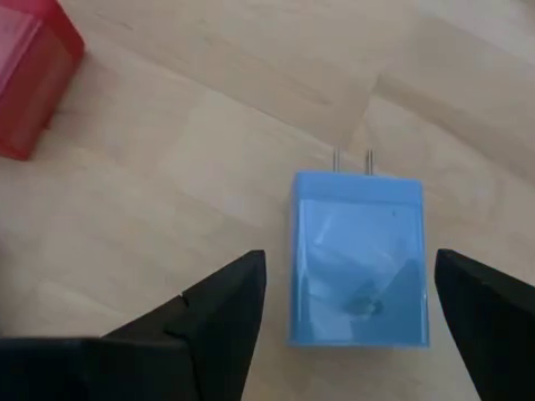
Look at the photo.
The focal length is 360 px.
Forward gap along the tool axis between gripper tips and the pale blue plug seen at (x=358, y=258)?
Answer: approximately 0.6cm
